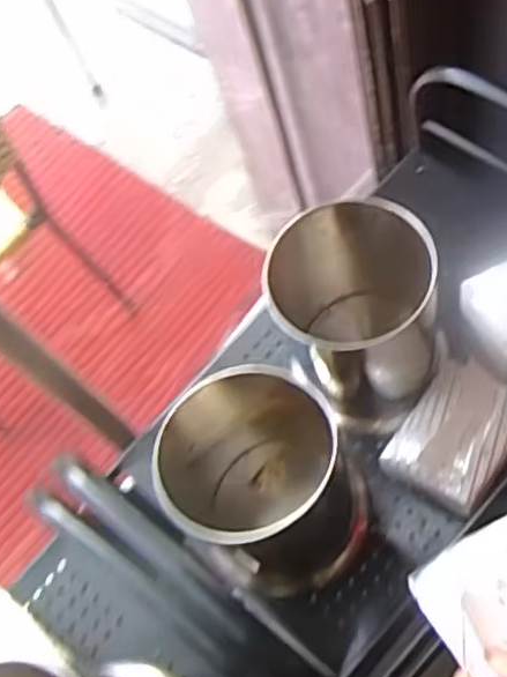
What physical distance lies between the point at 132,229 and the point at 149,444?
95.5 cm

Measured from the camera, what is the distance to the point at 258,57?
0.999 m

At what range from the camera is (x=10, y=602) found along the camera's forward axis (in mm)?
694

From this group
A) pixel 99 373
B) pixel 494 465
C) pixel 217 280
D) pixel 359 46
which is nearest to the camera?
pixel 494 465

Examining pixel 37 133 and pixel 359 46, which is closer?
pixel 359 46

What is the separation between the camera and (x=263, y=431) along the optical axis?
0.705 metres

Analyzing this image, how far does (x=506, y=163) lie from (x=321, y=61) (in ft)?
0.774

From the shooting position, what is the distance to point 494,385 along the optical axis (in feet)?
2.092

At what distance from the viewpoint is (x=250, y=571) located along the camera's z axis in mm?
667

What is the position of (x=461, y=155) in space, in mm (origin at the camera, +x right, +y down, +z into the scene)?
(224, -190, 821)

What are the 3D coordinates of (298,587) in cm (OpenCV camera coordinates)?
(4.1, 22.1, 65.6)

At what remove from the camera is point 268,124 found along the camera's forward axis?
3.603 ft

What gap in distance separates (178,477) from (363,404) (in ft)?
0.594

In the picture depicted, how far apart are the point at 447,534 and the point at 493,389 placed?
0.131 m

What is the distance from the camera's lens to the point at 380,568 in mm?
649

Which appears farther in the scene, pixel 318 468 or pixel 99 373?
pixel 99 373

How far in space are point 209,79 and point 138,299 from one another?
432 millimetres

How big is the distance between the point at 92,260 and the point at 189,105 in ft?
1.148

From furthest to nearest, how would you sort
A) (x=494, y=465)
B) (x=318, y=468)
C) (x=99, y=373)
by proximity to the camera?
(x=99, y=373), (x=318, y=468), (x=494, y=465)

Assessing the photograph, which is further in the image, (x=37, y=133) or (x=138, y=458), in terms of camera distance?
(x=37, y=133)

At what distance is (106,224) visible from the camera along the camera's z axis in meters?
1.631

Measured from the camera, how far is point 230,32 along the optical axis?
1.008 metres

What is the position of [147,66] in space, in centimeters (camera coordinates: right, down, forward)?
(-19.0, -50.6, 157.0)
